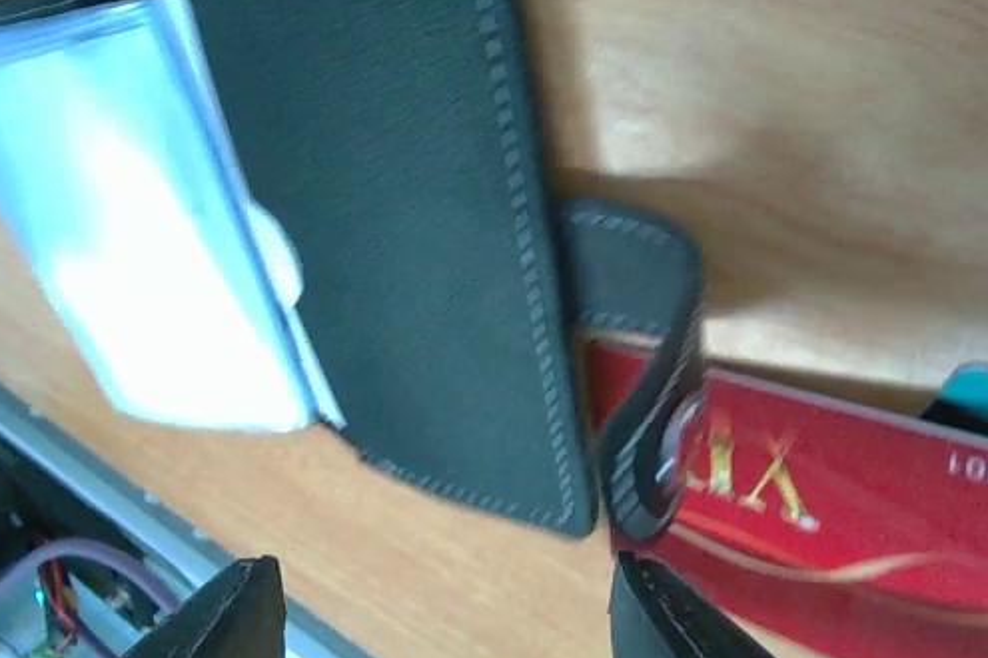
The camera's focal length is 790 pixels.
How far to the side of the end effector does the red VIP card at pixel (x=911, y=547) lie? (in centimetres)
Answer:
Right by 7 centimetres
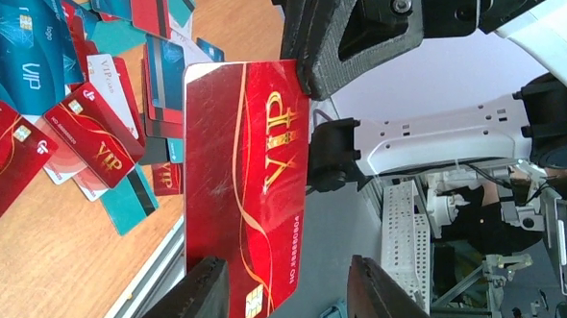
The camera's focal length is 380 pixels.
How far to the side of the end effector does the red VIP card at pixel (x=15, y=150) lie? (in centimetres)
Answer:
Left by 20 centimetres
